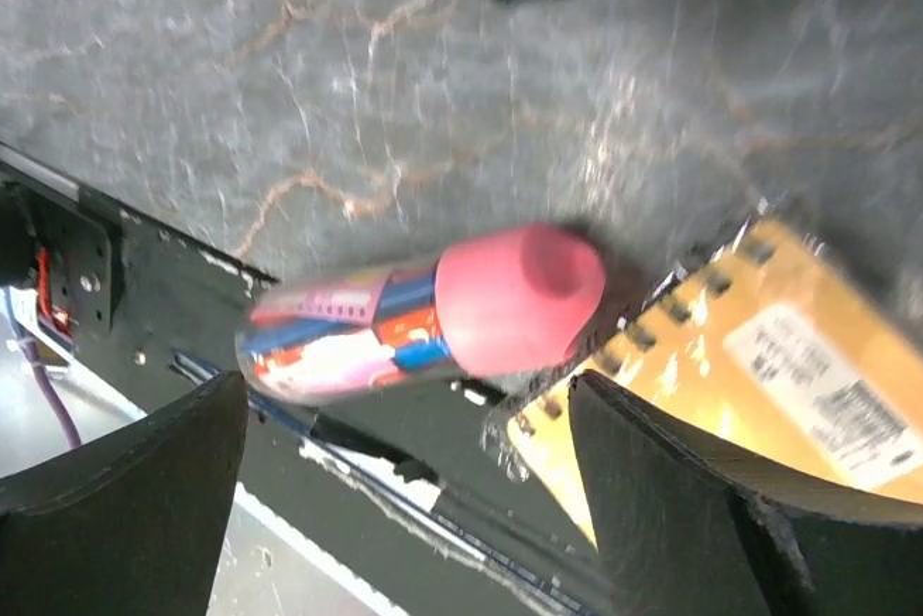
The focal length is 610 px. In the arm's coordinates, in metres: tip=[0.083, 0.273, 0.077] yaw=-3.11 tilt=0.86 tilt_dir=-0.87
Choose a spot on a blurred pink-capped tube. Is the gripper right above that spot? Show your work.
Blurred pink-capped tube: at (426, 317)
Going straight down, the gripper lands at: (474, 350)
Error right in the image ~ -0.016 m
Error up in the image ~ 0.008 m
Image right, in the arm's axes = (cos(yaw), sin(yaw)) = (cos(-3.11), sin(-3.11)) = (-1.000, -0.032)
Image up, in the arm's axes = (-sin(yaw), cos(yaw)) = (0.032, -1.000)
Move = error right * image right + error up * image up = -0.016 * (-1.000, -0.032) + 0.008 * (0.032, -1.000) = (0.016, -0.007) m
New position = tip + move = (0.083, 0.273) + (0.016, -0.007) = (0.099, 0.266) m
Distance to move = sqrt(0.016**2 + (-0.007)**2) = 0.017 m
Lined up (within 0.02 m)? 0.017 < 0.02, so yes
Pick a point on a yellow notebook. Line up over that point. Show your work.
Yellow notebook: at (779, 383)
Going straight down, the gripper lands at: (474, 350)
Error right in the image ~ 0.074 m
Error up in the image ~ -0.003 m
Image right, in the arm's axes = (cos(yaw), sin(yaw)) = (cos(-3.11), sin(-3.11)) = (-1.000, -0.032)
Image up, in the arm's axes = (-sin(yaw), cos(yaw)) = (0.032, -1.000)
Move = error right * image right + error up * image up = 0.074 * (-1.000, -0.032) + (-0.003) * (0.032, -1.000) = (-0.074, 0.001) m
New position = tip + move = (0.083, 0.273) + (-0.074, 0.001) = (0.009, 0.274) m
Distance to move = sqrt((-0.074)**2 + 0.001**2) = 0.074 m
Lined up to begin with (within 0.02 m)? 0.074 >= 0.02, so no
